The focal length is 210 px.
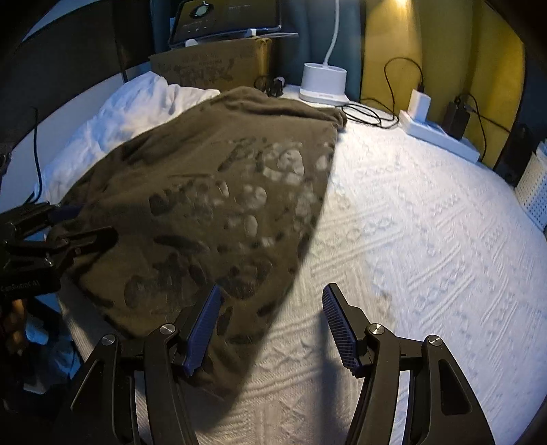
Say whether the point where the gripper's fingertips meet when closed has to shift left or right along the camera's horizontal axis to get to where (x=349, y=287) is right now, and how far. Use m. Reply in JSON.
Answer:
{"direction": "right", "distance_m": 0.051}

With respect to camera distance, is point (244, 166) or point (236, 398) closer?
point (236, 398)

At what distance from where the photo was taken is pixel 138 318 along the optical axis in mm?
101

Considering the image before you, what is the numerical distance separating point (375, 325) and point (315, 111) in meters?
0.275

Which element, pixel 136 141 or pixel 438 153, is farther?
pixel 438 153

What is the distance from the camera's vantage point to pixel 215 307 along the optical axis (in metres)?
0.103

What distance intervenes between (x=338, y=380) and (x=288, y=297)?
0.209 ft

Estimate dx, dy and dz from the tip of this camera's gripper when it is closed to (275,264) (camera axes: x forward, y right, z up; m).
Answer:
(0.006, 0.000, 0.016)

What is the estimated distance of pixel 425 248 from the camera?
0.150 meters

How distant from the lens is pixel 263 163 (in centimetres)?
19.1

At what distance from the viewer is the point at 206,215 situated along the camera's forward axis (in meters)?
0.151

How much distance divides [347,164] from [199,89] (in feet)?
0.981

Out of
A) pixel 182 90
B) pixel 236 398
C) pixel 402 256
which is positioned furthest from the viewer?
pixel 182 90

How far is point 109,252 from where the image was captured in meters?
0.129

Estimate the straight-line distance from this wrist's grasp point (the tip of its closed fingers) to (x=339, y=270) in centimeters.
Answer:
4.9

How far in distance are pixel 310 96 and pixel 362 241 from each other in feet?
1.092

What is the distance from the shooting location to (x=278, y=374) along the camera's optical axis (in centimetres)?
10.2

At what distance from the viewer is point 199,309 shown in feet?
0.290

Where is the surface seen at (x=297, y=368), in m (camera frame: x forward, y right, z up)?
(0.104, 0.015, -0.079)

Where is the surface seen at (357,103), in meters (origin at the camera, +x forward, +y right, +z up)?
(0.367, 0.184, 0.281)

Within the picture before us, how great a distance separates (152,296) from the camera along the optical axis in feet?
0.376

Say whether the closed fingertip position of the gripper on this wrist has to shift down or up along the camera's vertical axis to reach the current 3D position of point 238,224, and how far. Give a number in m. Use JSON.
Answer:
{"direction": "up", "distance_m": 0.043}

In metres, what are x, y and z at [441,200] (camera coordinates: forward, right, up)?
(0.187, 0.200, 0.039)

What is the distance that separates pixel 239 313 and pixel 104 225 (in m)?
0.141

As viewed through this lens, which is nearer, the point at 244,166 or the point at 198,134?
the point at 244,166

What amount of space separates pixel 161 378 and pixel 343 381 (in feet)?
0.330

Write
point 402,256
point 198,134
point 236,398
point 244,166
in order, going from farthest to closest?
point 198,134, point 244,166, point 402,256, point 236,398
